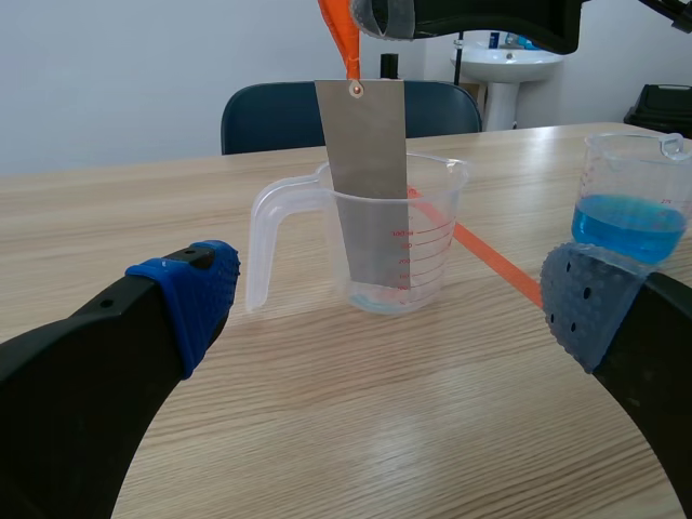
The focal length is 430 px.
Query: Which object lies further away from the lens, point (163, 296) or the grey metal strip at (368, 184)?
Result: grey metal strip at (368, 184)
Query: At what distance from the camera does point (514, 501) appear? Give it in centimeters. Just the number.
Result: 17.1
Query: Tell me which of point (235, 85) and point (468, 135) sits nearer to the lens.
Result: point (468, 135)
